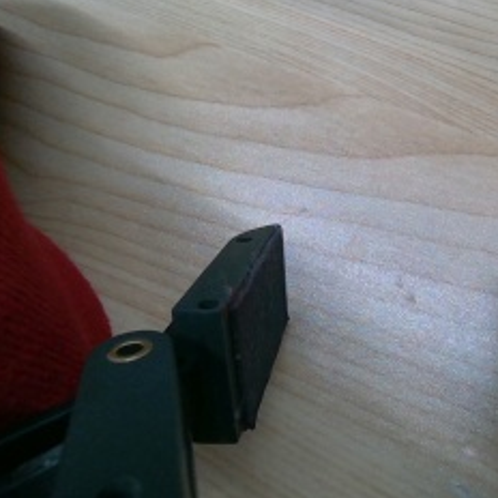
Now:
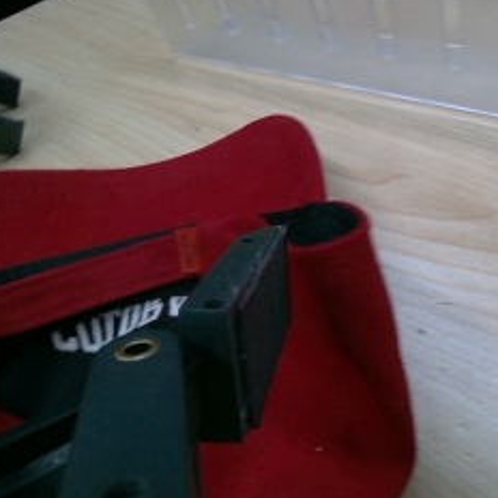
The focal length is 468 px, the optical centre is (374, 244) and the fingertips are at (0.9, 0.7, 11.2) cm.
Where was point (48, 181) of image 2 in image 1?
out of view
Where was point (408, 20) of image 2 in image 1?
out of view
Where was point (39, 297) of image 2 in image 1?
out of view
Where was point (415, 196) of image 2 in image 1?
[221, 74]
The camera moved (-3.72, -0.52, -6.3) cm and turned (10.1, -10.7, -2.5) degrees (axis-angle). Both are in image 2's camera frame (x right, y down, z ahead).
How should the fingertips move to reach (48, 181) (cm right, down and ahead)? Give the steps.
Same point in image 1: out of view, so can't triangulate
Depth by eye: about 23.9 cm
Right of the camera: about -16.8 cm
Down from the camera: about -3.2 cm
From the fingertips = (right, down, depth) - fingertips = (-16.8, -3.2, 23.9) - (0.9, 0.7, 11.2) = (-17.7, -3.9, 12.7) cm
Between the fingers? no
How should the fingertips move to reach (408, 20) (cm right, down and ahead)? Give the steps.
Same point in image 1: out of view, so can't triangulate
Depth by eye: about 23.5 cm
Right of the camera = (x - centre x) * depth / focal length = (408 - 374) * 23.5 / 468 = 1.7 cm
Down from the camera = (y - centre y) * depth / focal length = (20 - 244) * 23.5 / 468 = -11.2 cm
From the fingertips = (right, down, depth) - fingertips = (1.7, -11.2, 23.5) - (0.9, 0.7, 11.2) = (0.8, -11.9, 12.3) cm
Between the fingers? no
